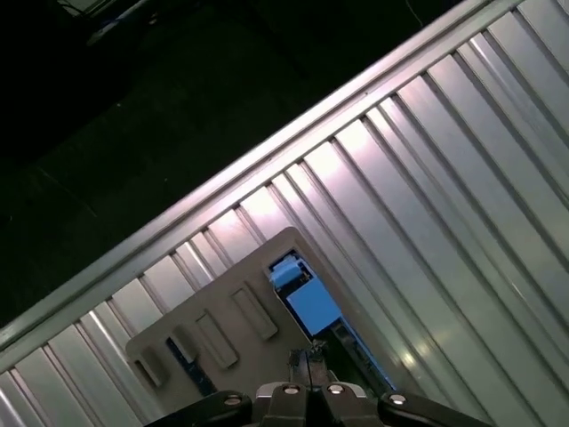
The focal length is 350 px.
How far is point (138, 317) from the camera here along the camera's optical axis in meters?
0.350

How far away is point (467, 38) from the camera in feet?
1.193

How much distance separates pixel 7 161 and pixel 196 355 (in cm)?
121.7

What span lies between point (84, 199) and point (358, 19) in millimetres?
1114

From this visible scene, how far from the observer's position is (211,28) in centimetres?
119.6

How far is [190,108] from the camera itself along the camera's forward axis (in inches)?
46.45

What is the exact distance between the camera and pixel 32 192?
1.163 metres

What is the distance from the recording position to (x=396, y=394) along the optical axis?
11.0cm

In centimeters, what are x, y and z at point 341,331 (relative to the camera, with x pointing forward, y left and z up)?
(19.9, -3.2, -6.5)

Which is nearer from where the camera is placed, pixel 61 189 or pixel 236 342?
pixel 236 342

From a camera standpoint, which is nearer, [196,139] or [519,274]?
[519,274]

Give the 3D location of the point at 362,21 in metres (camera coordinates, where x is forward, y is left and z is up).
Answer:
(1.199, -0.267, 0.672)

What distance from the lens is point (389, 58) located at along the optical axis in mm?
362

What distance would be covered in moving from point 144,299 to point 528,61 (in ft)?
1.516

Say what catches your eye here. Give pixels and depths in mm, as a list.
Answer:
- fixture (222, 302): 342 mm

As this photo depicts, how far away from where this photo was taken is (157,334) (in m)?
0.342

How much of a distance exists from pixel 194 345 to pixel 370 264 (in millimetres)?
190
